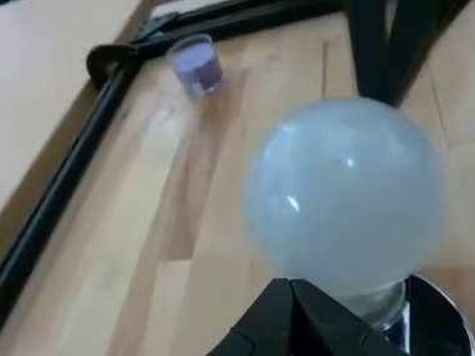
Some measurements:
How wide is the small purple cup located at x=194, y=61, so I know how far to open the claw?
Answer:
4.5 centimeters
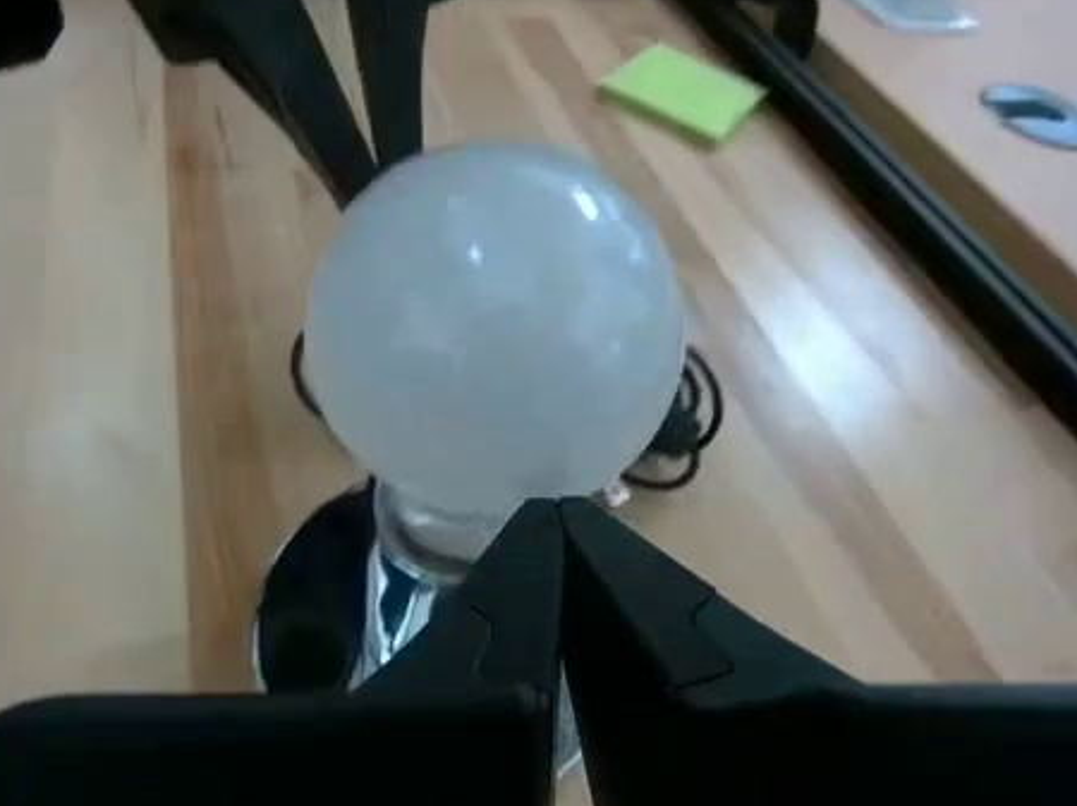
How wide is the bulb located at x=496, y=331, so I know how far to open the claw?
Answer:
6.6 centimeters
